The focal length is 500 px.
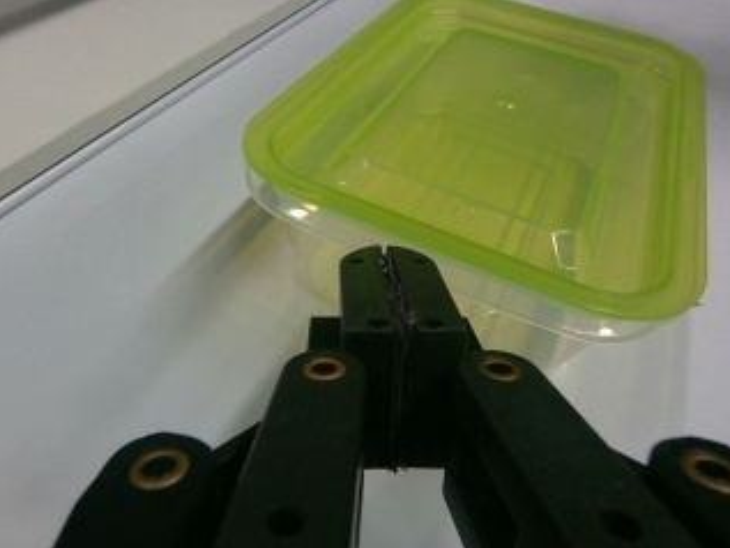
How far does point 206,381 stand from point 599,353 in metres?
0.117

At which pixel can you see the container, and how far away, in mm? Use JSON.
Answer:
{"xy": [493, 160], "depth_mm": 218}

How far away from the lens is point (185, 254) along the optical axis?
0.162 metres

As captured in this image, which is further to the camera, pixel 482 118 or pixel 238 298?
pixel 482 118

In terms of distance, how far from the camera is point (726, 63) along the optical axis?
315mm

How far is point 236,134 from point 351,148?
1.93 inches

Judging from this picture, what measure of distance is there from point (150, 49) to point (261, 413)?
181 mm

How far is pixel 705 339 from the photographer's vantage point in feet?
0.544

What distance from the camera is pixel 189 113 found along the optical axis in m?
0.214

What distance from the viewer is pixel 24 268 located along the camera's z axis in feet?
0.490

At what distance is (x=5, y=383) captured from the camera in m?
0.125

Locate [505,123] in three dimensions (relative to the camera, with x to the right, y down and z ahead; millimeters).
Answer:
(64, -69, 233)

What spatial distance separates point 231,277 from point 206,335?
23 mm

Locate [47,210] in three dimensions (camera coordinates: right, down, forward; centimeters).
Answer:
(-11.0, -2.2, 16.6)

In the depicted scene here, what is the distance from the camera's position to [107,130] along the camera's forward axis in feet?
0.628

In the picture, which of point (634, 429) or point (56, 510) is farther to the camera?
point (634, 429)

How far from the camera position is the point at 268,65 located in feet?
0.822

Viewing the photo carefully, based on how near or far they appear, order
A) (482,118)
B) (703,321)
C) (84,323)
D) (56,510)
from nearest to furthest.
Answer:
(56,510) → (84,323) → (703,321) → (482,118)
